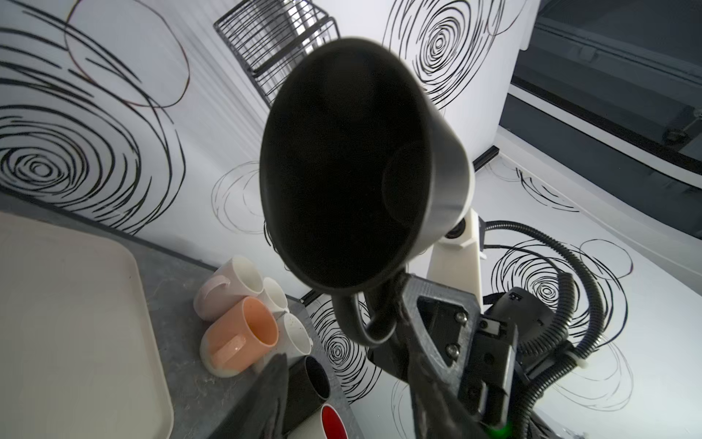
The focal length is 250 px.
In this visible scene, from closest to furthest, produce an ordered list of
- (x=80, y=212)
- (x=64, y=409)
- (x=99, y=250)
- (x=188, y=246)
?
(x=64, y=409) < (x=99, y=250) < (x=80, y=212) < (x=188, y=246)

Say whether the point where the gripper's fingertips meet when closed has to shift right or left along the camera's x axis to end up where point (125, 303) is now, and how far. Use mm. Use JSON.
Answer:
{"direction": "left", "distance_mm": 297}

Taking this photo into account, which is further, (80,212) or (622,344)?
(622,344)

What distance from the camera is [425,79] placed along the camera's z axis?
562 mm

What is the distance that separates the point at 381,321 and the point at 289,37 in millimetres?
376

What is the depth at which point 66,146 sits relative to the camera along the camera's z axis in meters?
0.327

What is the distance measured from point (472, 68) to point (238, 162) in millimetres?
601

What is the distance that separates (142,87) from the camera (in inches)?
13.19

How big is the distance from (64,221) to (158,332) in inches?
7.29

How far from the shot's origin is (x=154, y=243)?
1.566ft

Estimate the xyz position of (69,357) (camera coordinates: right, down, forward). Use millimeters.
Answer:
(-281, 126, 246)

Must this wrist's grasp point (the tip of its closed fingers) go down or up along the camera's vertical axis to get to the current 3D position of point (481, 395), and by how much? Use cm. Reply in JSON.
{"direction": "down", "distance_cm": 4.6}

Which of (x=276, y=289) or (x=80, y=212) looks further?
(x=276, y=289)

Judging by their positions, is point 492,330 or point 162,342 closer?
point 492,330

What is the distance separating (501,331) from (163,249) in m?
0.573

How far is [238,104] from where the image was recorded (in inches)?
16.16

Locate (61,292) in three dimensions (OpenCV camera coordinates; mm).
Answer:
(-320, 72, 273)

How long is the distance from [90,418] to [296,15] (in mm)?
476

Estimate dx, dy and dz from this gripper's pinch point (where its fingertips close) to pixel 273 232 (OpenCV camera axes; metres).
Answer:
(-0.031, -0.047, 0.010)

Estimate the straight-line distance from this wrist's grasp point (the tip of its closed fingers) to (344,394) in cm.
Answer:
79.5

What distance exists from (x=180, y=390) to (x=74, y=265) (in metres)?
0.198

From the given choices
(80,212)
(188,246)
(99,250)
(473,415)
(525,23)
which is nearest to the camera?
(473,415)

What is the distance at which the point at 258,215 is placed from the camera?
58.3cm

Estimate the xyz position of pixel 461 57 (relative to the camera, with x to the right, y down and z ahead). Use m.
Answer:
(0.266, -0.362, 0.574)

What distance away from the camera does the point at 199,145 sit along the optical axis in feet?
1.374

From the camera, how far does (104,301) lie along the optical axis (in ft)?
1.004

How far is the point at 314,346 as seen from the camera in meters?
0.773
